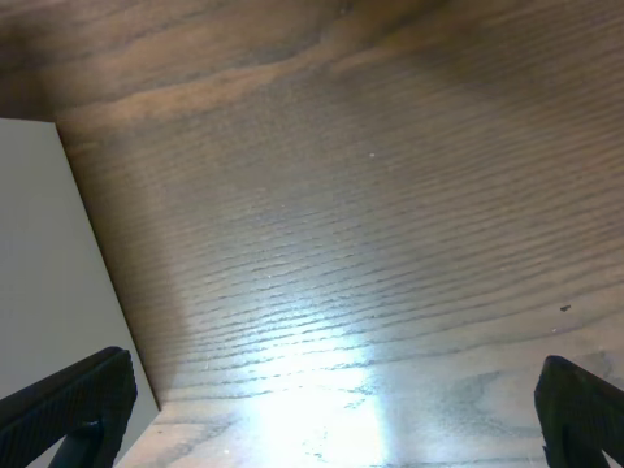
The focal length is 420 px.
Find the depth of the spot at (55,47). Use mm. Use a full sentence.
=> Looking through the camera, the spot at (55,47) is about 238 millimetres away.
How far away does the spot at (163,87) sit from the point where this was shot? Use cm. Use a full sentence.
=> The z-distance from the camera to the spot at (163,87) is 23.2 centimetres.
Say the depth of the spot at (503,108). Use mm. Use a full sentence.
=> The spot at (503,108) appears at a camera distance of 207 millimetres.
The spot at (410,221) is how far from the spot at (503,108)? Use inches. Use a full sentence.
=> The Euclidean distance from the spot at (503,108) to the spot at (410,221) measures 2.9 inches.
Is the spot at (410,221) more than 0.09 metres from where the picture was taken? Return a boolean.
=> true
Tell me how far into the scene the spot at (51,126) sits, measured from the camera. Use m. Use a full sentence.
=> The estimated depth of the spot at (51,126) from the camera is 0.243 metres.
